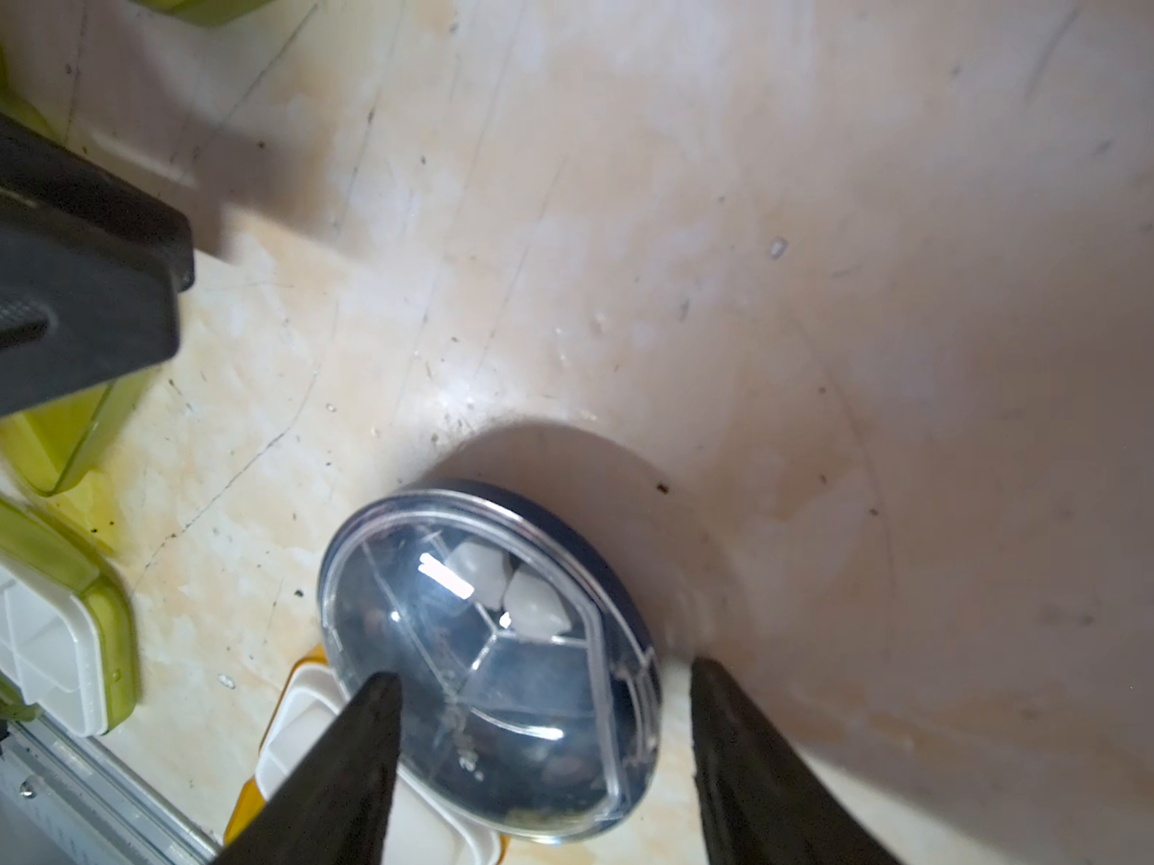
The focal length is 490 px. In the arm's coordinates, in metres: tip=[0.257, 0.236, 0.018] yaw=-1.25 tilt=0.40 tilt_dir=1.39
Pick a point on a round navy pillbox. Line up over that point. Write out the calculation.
Round navy pillbox: at (488, 643)
Where the gripper would land: (546, 702)
Error right in the picture: about -0.013 m
Error up in the picture: about 0.009 m
Picture right, in the arm's axes = (cos(yaw), sin(yaw)) = (cos(-1.25), sin(-1.25)) = (0.315, -0.949)
Picture up, in the arm's axes = (-sin(yaw), cos(yaw)) = (0.949, 0.315)
Move = error right * picture right + error up * picture up = -0.013 * (0.315, -0.949) + 0.009 * (0.949, 0.315) = (0.004, 0.015) m
Goal = tip + move = (0.257, 0.236) + (0.004, 0.015) = (0.261, 0.251) m
Distance to move = sqrt(0.004^2 + 0.015^2) = 0.016 m
Lined up before the move (within 0.02 m)? 0.016 < 0.02, so yes
